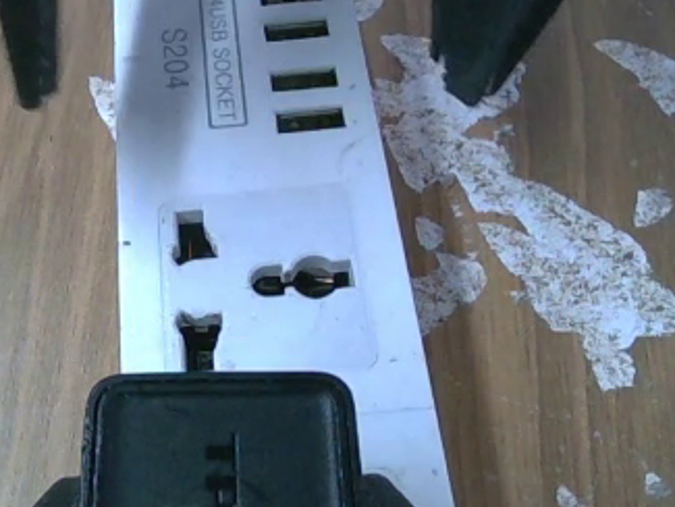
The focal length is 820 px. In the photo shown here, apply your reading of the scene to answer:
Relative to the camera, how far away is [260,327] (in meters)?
0.131

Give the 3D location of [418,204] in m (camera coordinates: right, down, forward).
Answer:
(0.017, -0.011, 0.179)

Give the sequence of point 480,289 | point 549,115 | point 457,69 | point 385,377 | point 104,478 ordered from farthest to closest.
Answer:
point 549,115, point 480,289, point 457,69, point 385,377, point 104,478

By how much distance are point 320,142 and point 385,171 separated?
1.3 cm

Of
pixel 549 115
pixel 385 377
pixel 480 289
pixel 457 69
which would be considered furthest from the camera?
pixel 549 115

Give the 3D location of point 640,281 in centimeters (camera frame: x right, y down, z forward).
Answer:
(6.0, 0.6, 17.5)

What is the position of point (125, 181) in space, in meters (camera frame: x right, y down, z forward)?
(-0.038, -0.013, 0.142)

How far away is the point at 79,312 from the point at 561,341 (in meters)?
0.097

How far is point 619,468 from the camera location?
0.516 ft

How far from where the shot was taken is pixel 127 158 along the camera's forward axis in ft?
0.472

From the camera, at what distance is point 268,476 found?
7.4 cm

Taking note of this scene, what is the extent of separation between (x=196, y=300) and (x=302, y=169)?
0.031 metres

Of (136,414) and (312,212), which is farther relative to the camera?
(312,212)

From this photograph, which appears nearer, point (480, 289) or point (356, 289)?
point (356, 289)

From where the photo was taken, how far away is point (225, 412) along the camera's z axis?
0.076 metres

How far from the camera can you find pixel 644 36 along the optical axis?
8.00 inches

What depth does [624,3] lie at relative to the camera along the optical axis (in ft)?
0.681

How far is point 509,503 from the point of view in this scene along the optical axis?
0.153m

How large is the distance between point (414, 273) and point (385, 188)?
0.032 m

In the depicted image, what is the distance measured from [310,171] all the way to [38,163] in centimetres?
7.1

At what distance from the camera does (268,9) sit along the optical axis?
0.161m

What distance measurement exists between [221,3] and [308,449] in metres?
0.112

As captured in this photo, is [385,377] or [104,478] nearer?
[104,478]
